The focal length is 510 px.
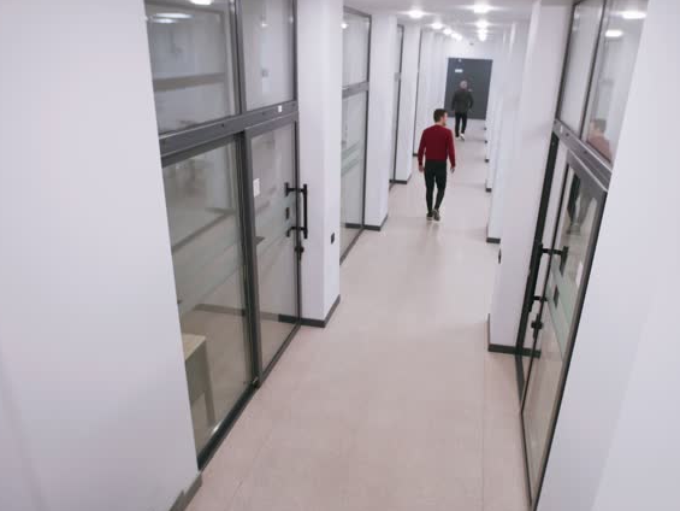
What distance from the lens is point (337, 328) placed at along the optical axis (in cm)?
510

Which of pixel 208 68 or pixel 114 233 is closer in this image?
pixel 114 233

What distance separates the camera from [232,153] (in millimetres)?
3402

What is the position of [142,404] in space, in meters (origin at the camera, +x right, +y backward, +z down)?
(-0.92, -2.52, 0.70)

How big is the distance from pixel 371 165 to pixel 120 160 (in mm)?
5336

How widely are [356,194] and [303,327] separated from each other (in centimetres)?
269

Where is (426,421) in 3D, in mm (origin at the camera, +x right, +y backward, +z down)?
(659, -3840, 1251)

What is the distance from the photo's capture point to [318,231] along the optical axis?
4.73 metres

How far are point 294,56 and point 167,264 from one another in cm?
232

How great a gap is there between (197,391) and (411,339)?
223cm

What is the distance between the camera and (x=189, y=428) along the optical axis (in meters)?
3.04

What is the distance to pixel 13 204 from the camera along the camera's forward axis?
169cm

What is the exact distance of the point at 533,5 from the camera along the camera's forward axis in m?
4.35

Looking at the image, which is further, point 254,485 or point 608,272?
point 254,485

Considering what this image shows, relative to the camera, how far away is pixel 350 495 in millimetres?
3207

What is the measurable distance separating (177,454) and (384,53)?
544 centimetres

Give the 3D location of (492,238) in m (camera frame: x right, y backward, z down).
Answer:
(2.23, -7.29, -0.25)

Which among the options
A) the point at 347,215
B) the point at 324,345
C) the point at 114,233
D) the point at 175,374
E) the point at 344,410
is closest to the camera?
the point at 114,233

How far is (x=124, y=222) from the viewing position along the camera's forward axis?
7.27ft

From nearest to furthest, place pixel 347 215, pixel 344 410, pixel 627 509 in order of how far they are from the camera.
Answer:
pixel 627 509, pixel 344 410, pixel 347 215

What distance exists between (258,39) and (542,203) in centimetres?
245

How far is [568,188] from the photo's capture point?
343 cm

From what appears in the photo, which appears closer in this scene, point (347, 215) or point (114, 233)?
point (114, 233)
